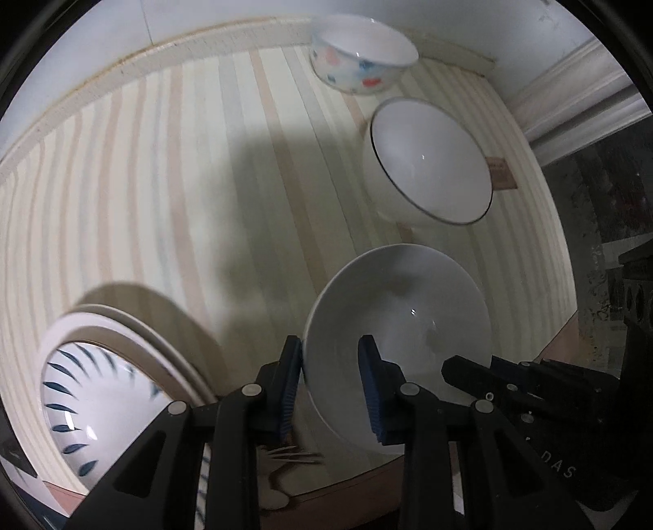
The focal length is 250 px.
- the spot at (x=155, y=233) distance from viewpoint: 165 mm.
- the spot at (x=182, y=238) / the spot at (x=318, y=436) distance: 194 mm.
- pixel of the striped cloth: (x=172, y=196)
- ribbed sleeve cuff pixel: Not visible.
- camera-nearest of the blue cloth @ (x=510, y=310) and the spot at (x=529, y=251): Not visible.
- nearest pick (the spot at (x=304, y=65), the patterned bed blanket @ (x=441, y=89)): Not in the image.
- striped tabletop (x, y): (x=163, y=175)
